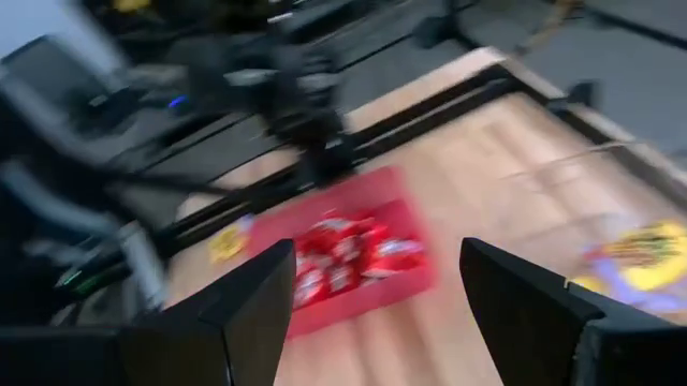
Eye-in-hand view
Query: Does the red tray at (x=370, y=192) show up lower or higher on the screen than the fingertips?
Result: Higher.
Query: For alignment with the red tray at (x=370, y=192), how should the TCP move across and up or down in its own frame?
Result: 2.0 centimetres to the right, 13.4 centimetres down.
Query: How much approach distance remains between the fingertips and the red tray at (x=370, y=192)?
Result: 41.2 centimetres.
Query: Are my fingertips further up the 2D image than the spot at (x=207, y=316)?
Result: Yes.
